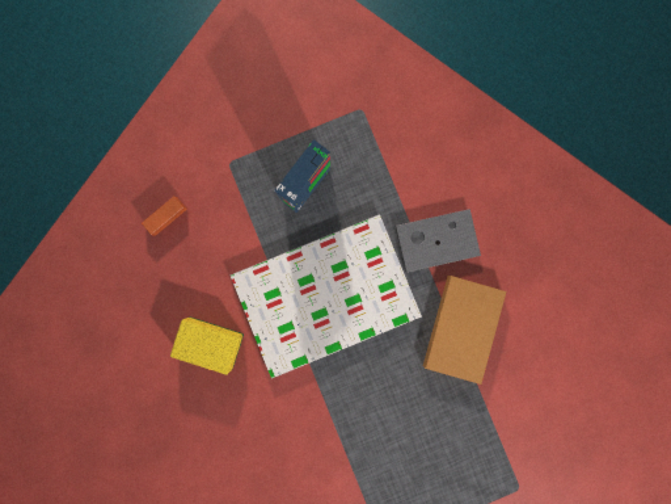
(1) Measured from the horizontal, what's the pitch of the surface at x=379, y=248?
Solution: 0 deg
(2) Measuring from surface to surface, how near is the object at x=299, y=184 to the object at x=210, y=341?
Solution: 197 mm
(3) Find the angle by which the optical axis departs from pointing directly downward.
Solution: 2 deg
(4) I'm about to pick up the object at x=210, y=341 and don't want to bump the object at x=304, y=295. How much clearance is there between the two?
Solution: 17 mm
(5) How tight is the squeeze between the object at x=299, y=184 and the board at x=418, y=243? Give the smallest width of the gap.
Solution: 130 mm
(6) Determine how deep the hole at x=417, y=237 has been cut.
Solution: 6 mm
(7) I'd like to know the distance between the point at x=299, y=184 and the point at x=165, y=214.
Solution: 223 mm
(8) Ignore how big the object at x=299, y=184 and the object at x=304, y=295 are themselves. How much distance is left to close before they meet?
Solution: 50 mm
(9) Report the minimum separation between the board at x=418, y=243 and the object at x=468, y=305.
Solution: 18 mm
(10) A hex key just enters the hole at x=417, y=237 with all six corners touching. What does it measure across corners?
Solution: 21 mm
